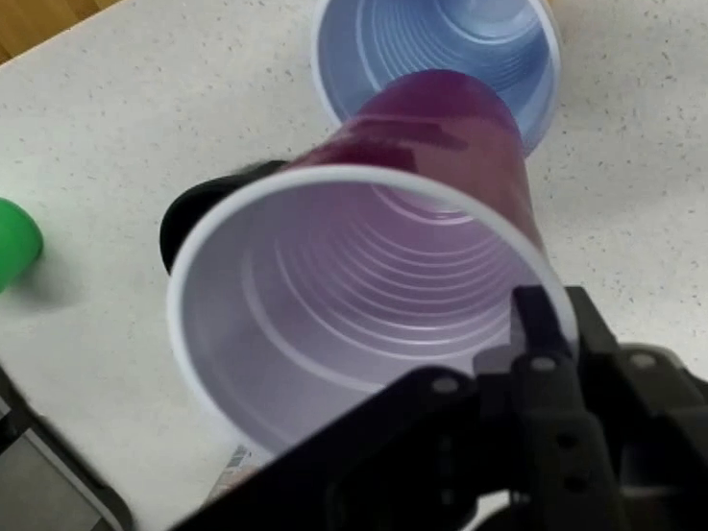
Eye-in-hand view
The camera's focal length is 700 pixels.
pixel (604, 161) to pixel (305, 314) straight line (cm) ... 23.8
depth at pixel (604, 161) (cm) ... 37.7
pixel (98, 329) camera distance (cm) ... 63.4
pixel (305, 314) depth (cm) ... 21.0
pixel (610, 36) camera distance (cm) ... 33.7
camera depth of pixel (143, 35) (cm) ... 43.5
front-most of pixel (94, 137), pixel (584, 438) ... pixel (584, 438)
